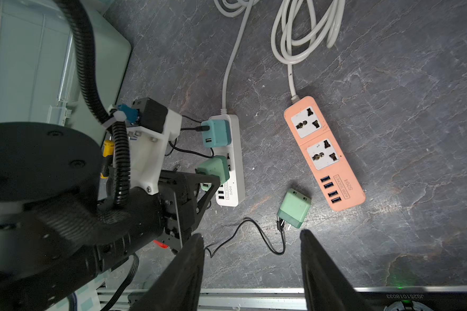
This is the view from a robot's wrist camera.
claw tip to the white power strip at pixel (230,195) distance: 24.1 cm.
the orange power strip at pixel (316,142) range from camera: 26.0 cm.
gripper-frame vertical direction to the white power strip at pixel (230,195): Down.
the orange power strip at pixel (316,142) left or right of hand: Right.
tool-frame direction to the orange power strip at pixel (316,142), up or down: Down.
